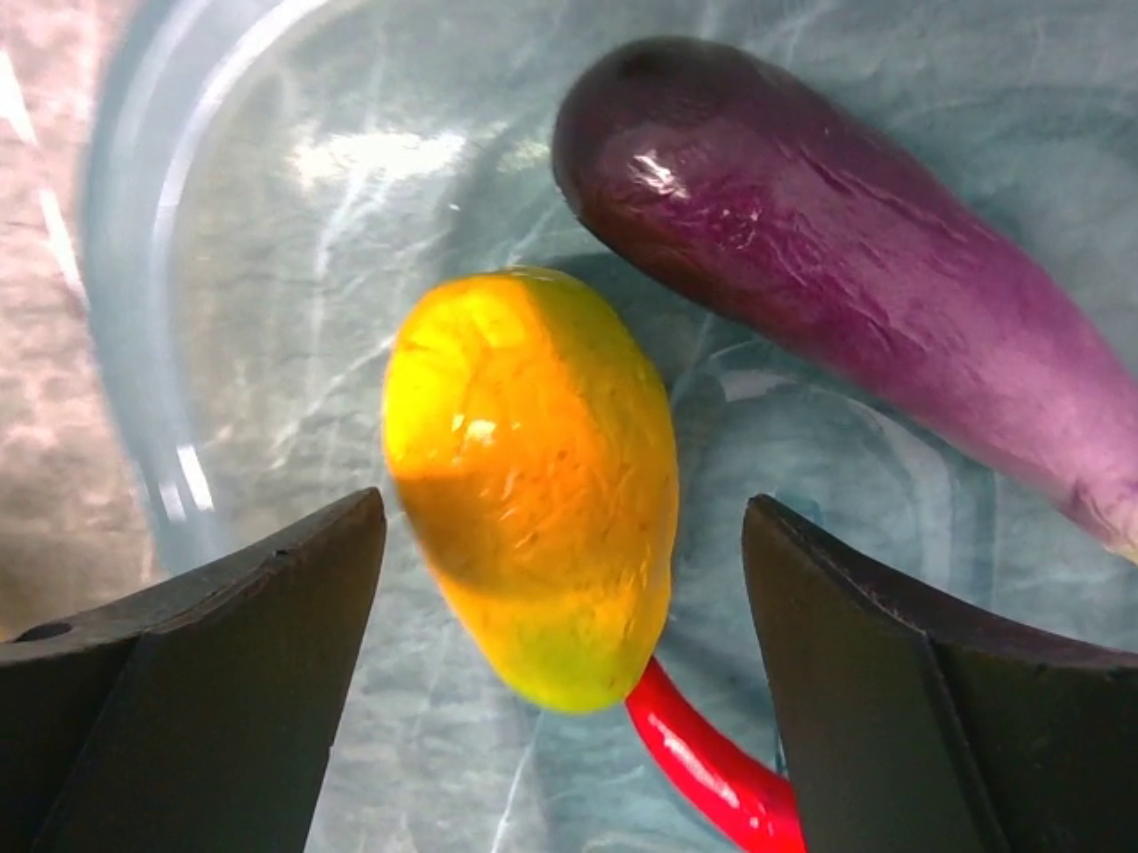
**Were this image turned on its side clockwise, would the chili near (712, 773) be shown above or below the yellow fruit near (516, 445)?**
below

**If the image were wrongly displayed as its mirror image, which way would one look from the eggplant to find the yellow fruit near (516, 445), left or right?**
right

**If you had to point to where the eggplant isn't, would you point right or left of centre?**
left

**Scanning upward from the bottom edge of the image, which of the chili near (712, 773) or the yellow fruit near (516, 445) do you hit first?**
the chili

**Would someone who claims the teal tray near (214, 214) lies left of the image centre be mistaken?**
no

